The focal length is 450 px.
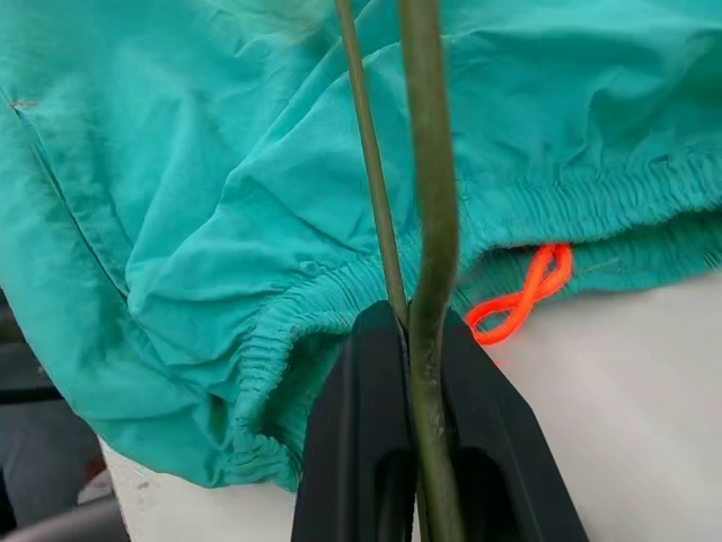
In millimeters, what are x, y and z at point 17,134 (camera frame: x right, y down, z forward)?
(-119, -48, 153)

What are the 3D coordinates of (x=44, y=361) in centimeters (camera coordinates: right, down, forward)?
(-9.1, 2.6, 12.8)

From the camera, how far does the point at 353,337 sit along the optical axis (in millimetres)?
76

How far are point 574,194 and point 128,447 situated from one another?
15.0 cm

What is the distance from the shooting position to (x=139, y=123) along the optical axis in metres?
0.172

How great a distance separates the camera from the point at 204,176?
0.513ft

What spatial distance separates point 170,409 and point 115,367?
22 millimetres

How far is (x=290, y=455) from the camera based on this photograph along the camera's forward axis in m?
0.121

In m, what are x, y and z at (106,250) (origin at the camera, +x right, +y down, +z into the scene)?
(-0.085, -0.007, 0.149)

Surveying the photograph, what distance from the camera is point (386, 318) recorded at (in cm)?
8.0

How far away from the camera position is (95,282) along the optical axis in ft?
0.458

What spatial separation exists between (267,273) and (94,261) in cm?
6.3

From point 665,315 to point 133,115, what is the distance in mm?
206

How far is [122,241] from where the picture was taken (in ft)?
0.501

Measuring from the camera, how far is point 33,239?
140mm

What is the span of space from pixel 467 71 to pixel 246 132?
8.3 centimetres

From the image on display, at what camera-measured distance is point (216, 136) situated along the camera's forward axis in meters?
0.166
